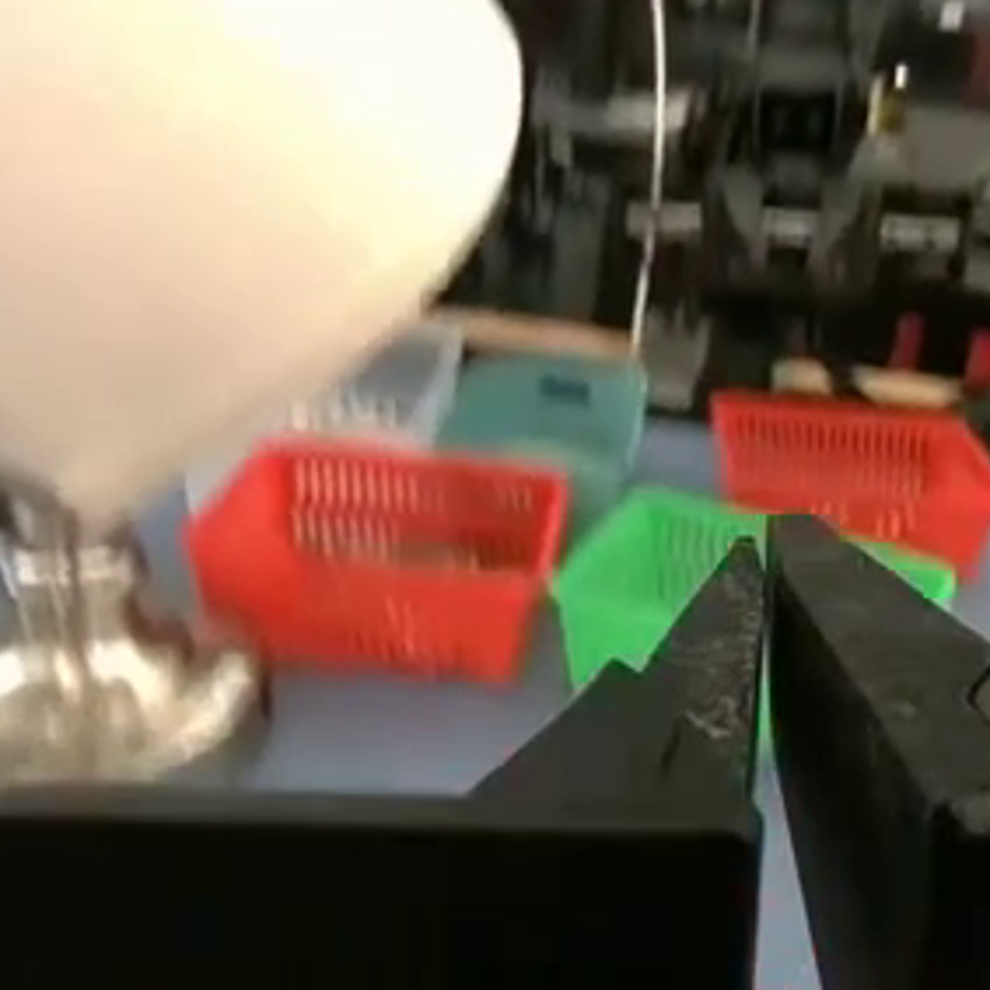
how wide the red slotted plastic basket @ (425,606) is? I need it in cm. No need to be exact.

15 centimetres

